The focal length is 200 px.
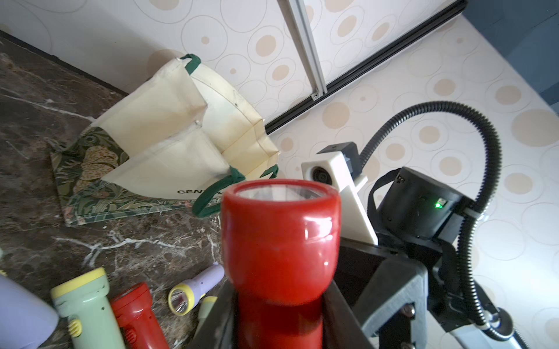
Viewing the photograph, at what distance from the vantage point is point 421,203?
0.578 feet

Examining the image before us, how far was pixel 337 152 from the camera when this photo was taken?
152 millimetres

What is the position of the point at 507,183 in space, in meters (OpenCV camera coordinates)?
(0.663, 0.025, 0.562)

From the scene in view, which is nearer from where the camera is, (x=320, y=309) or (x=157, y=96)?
(x=320, y=309)

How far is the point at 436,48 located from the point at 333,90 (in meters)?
0.357

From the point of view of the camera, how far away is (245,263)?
0.060m

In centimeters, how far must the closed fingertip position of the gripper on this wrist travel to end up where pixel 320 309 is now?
2.7

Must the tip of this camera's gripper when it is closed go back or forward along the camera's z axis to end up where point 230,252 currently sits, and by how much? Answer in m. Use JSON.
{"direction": "back", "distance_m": 0.032}

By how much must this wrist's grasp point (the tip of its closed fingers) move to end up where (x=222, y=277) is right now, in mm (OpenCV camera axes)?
(-128, 179, 369)

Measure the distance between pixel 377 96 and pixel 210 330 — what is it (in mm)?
837

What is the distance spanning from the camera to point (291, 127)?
83.8 centimetres

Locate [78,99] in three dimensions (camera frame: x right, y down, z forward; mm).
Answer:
(-352, -125, 347)

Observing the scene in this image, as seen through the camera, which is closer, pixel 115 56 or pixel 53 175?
pixel 53 175

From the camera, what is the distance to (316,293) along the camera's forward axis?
0.212 feet

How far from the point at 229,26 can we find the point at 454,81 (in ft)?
2.378

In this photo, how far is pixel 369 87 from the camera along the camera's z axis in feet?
2.432

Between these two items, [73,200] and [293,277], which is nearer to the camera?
[293,277]

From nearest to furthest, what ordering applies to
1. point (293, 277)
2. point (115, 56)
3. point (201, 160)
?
1. point (293, 277)
2. point (201, 160)
3. point (115, 56)

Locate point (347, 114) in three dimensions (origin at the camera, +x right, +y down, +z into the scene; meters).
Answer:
(0.275, -0.217, 0.757)

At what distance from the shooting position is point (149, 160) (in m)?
0.236

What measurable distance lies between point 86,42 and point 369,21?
706 mm

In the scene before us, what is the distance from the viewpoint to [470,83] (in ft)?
2.061

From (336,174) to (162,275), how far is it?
355 millimetres

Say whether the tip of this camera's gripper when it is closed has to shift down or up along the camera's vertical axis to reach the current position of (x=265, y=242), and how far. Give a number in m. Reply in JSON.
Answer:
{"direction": "up", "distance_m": 0.032}

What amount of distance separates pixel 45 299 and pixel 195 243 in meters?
0.232

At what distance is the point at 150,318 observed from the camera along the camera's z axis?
26.7 cm

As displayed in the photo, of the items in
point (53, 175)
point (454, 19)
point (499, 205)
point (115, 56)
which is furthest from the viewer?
point (454, 19)
